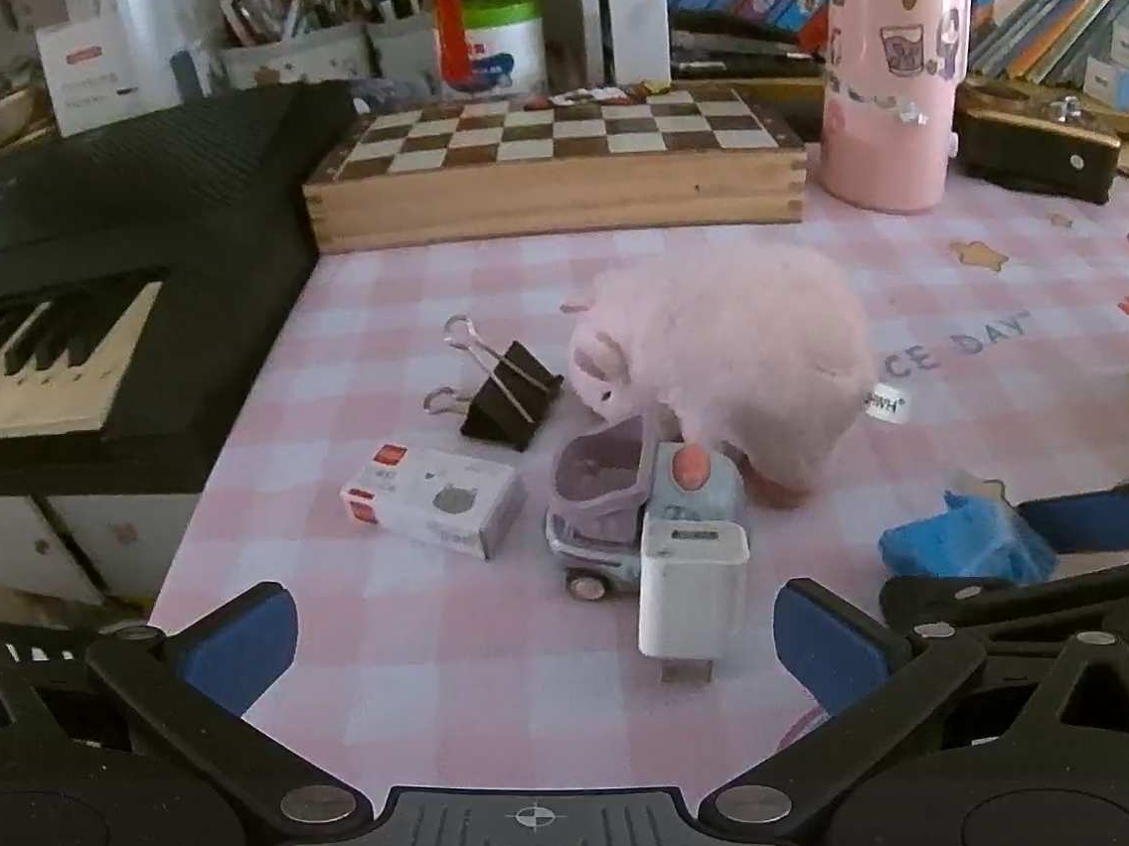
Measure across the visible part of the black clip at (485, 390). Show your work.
True size ≈ 3.6 cm
Edges: (463, 434), (505, 352)
Size in pixels = √((505 − 463)² + (434 − 352)²) = 92 px
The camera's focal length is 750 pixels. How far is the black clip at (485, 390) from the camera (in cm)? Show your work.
Distance from the camera = focal length × true size ÷ size in pixels = 750 × 3.6 ÷ 92 = 29.3 cm
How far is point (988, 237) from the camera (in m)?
0.381
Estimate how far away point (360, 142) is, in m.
0.446
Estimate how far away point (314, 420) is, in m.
0.302
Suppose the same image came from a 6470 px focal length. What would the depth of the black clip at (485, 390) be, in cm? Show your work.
Distance from the camera = focal length × true size ÷ size in pixels = 6470 × 3.6 ÷ 92 = 253.2 cm
